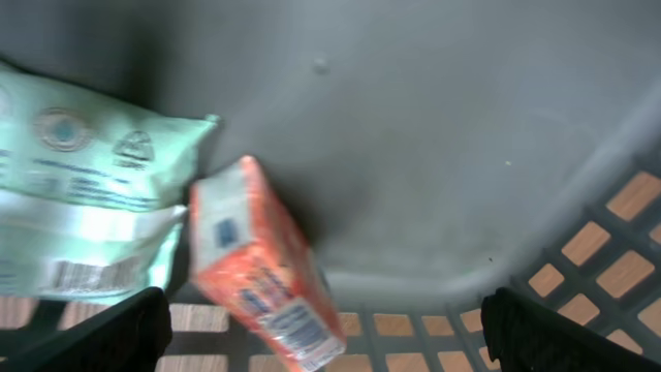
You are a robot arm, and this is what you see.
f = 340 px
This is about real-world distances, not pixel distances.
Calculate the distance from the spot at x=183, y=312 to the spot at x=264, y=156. about 78 millimetres
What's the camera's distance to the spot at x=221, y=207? about 113 millimetres
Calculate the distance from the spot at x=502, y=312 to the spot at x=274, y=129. about 97 millimetres
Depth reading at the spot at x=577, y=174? about 189 millimetres
